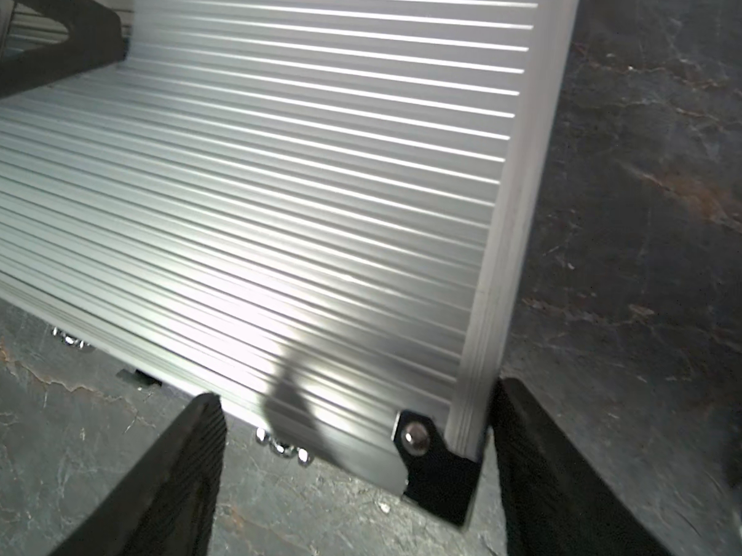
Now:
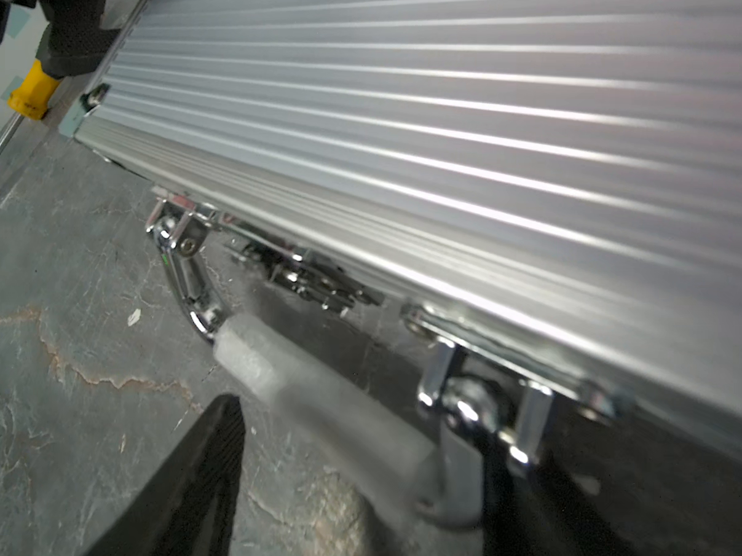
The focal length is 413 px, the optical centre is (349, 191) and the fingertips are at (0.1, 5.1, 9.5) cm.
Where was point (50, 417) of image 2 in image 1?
[11, 402]
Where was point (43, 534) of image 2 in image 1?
[28, 486]
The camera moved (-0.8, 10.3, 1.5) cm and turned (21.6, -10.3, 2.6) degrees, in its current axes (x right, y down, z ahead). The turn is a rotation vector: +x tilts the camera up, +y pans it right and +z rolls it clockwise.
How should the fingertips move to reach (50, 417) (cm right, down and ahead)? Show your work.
Match in image 1: (11, 402)
Lens distortion: small
Corrected for the turn = (11, 402) rotated by (-21.6, 10.3, -2.6) degrees = (53, 623)
Disparity in y = 623 - 417 = 206 px
Pixels from centre = 623 - 191 = 432 px
Depth = (focal length × move down - pixels from centre × move ahead) / disparity = (413 × 10.3 - 432 × 1.5) / 206 = (4253.9 - 648) / 206 = 3605.9 / 206 = 17.5 cm
Right of the camera ≈ -12.7 cm
Down from the camera ≈ 9.0 cm
From the fingertips = (right, down, depth) - fingertips = (-12.7, 9.0, 17.5) - (0.1, 5.1, 9.5) = (-12.8, 3.9, 8.0) cm
Would the fingertips close on that exact spot? no
